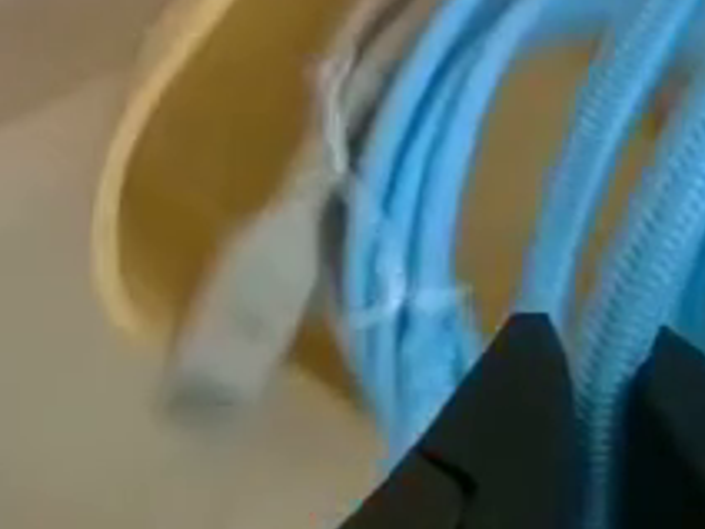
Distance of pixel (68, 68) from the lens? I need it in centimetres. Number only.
23.3

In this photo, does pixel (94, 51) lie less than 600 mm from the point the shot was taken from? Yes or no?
Yes.

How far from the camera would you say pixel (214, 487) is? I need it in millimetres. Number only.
277

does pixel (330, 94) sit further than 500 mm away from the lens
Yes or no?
No.

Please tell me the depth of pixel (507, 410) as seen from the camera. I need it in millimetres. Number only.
83

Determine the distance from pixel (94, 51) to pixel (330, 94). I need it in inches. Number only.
2.2

